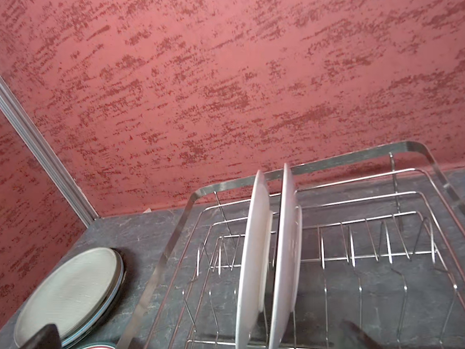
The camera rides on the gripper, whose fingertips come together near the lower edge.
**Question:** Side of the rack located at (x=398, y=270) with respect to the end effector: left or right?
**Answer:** right

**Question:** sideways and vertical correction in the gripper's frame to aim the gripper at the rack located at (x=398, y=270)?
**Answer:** right by 0.244 m; down by 0.147 m

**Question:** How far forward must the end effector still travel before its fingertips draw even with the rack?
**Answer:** 0.184 m

